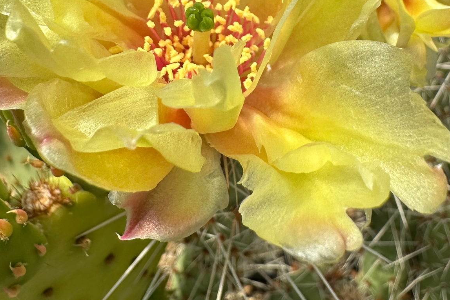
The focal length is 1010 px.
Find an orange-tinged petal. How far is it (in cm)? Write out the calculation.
Position in the image: (81, 162)
Opposite edges: (27, 99), (154, 186)
Apparent span = √((154 - 27)² + (186 - 99)²) = 154 px
Real span ≈ 2.9 cm
Distance from the camera = focal length × real span / apparent span = 1010 × 2.9 / 154 = 19.0 cm
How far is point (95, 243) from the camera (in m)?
0.220
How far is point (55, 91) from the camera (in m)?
0.191
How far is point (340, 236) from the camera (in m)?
0.182
